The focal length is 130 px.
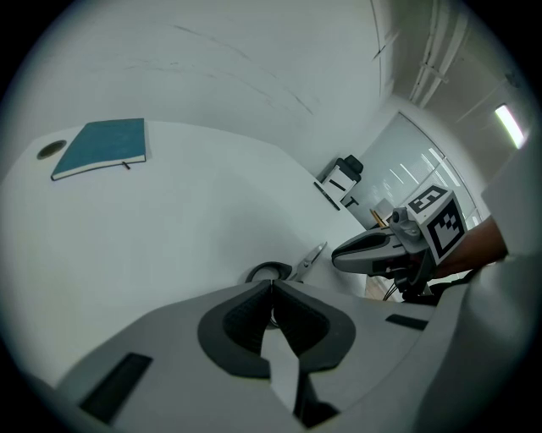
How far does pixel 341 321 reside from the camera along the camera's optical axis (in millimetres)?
45

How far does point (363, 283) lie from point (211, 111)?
0.798m

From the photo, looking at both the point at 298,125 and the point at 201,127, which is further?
the point at 298,125

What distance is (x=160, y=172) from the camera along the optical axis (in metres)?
0.145

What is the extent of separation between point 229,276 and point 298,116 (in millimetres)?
1049

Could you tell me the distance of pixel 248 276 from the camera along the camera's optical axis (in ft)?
0.396

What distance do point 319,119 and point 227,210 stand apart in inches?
48.30

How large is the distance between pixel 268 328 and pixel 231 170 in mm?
260

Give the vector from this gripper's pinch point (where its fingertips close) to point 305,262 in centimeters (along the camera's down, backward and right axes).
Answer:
(1.1, -6.1, 4.1)

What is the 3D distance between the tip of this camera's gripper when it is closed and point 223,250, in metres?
0.064

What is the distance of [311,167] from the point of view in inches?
60.69

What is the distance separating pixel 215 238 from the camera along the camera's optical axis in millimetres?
133

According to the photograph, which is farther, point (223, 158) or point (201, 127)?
point (201, 127)

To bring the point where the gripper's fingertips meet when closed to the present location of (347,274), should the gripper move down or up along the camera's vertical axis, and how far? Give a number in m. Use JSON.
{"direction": "down", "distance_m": 0.056}

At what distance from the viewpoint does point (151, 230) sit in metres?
0.098

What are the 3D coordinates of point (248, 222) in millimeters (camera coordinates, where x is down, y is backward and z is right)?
(8, -174, -30)

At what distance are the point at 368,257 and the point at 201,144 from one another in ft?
1.259

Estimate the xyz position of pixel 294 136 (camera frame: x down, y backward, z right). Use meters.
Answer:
(-0.646, -0.916, 0.189)

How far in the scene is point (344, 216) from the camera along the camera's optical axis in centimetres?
42.1

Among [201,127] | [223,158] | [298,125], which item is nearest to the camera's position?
[223,158]

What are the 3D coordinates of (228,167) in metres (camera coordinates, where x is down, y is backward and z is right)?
(-0.099, -0.240, -0.085)

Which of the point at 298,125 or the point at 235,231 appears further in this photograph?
the point at 298,125

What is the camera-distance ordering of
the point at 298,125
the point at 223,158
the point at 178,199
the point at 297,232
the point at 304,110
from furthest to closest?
the point at 298,125, the point at 304,110, the point at 223,158, the point at 297,232, the point at 178,199

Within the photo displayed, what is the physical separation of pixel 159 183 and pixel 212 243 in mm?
112

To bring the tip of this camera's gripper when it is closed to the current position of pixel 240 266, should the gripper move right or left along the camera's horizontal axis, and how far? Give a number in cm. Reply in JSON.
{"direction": "left", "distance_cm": 3.9}

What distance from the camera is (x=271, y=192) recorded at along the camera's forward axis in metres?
0.261

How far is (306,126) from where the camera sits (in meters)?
0.903
